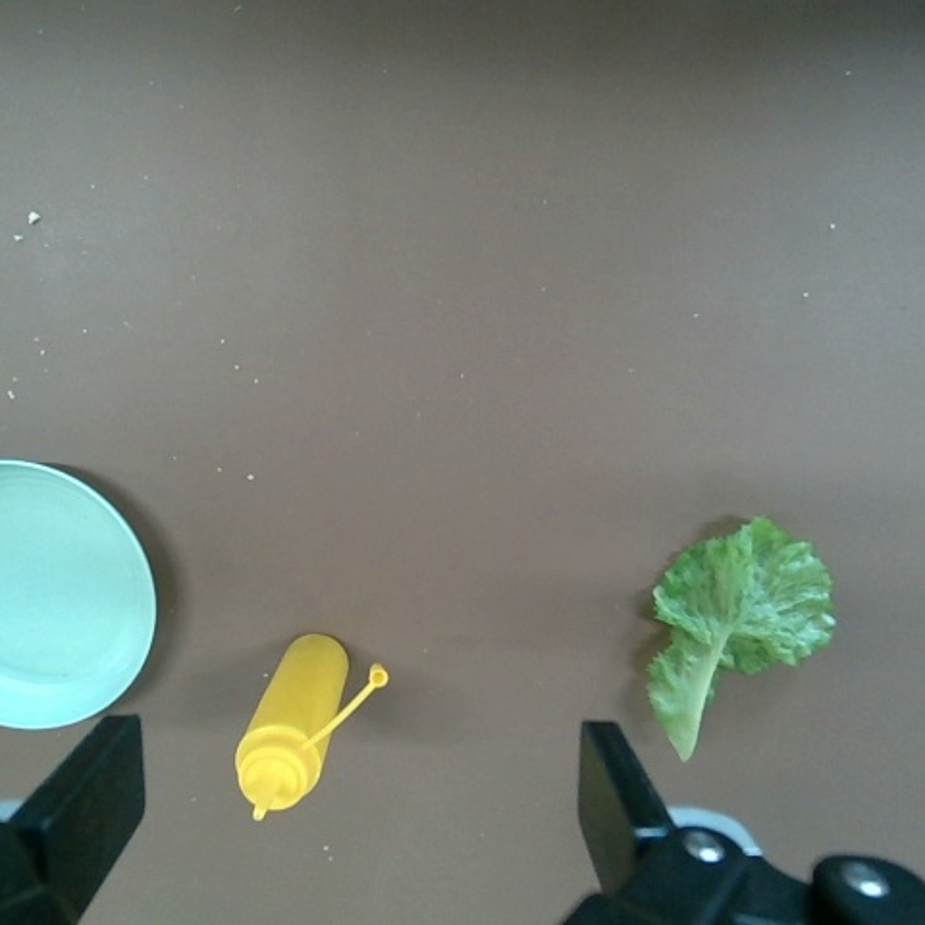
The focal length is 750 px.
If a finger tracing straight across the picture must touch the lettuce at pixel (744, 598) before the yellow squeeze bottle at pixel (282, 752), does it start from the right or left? right
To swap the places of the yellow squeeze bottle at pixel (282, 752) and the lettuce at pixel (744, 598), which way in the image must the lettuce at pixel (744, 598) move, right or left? left
